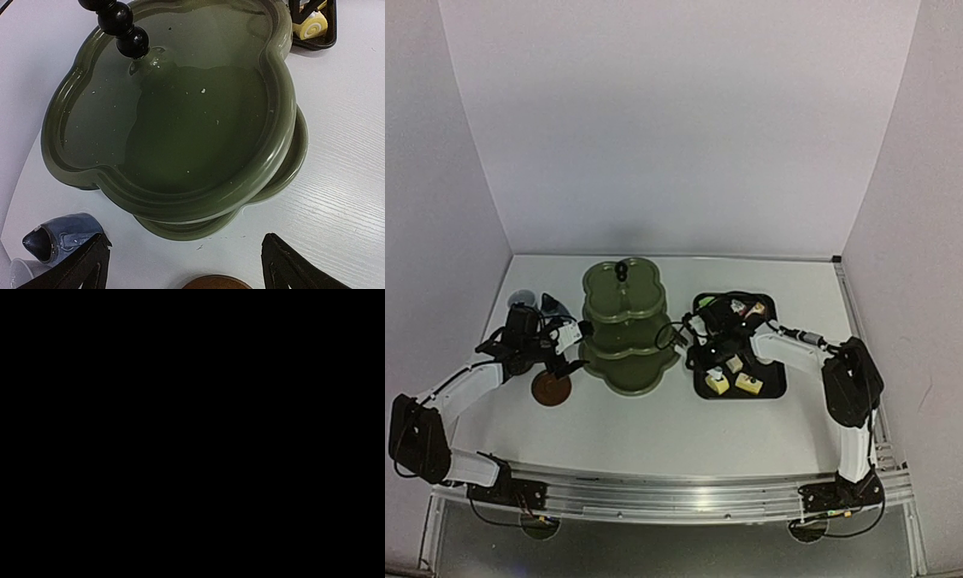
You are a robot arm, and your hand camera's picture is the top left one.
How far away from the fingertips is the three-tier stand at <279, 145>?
6.7 centimetres
